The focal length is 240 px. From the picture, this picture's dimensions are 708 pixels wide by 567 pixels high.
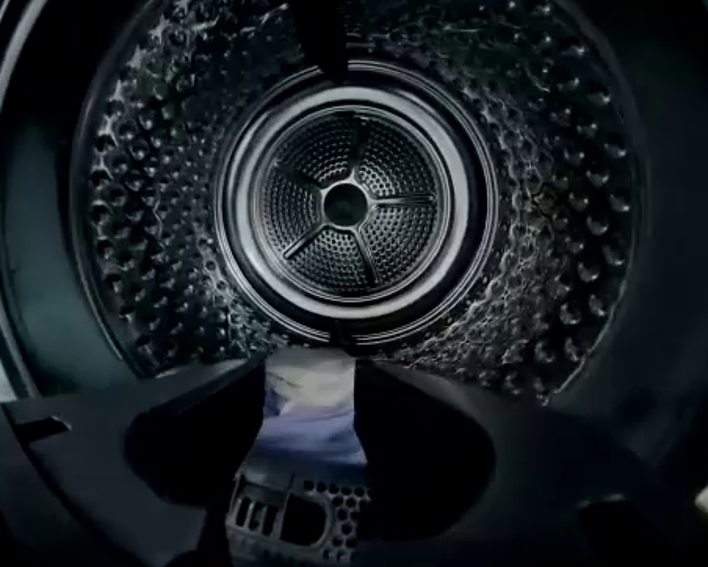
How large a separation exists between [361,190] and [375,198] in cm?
3.3

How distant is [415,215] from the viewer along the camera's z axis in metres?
0.47

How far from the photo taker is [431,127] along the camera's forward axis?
0.40 meters

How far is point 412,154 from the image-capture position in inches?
17.10

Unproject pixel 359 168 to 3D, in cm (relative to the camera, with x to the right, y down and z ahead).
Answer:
(1.7, -23.4, 45.1)

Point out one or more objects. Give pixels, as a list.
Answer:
- clothes [307, 429]
- perforated lint grille [281, 517]

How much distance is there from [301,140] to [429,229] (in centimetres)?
32.7

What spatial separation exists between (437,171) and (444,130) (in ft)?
0.27

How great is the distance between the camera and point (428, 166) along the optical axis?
0.44 m

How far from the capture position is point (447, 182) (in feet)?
1.44

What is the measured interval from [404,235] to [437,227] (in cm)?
6.8

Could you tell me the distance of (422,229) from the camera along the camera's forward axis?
0.47 metres

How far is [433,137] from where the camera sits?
0.41 m

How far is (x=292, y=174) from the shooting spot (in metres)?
0.45

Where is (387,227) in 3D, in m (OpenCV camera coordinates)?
(0.071, -0.113, 0.483)
